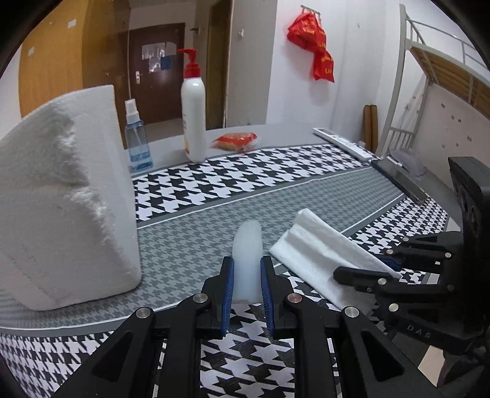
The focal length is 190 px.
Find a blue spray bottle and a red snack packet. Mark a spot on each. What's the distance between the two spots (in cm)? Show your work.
Blue spray bottle: pixel (136, 140), depth ≈ 26.0 cm
Red snack packet: pixel (235, 140), depth ≈ 34.5 cm
Offset in the image plane ≈ 16.4 cm
Depth offset = 34.5 - 26.0 = 8.5 cm
Straight-line distance = √(offset in the image plane² + depth offset²) = √(16.4² + 8.5²) = 18.5 cm
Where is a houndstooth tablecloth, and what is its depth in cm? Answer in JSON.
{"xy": [215, 184], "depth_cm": 26.6}
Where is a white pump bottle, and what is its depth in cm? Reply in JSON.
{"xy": [193, 114], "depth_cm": 25.2}
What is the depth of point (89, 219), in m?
0.082
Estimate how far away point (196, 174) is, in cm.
28.6
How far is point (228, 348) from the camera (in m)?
0.114
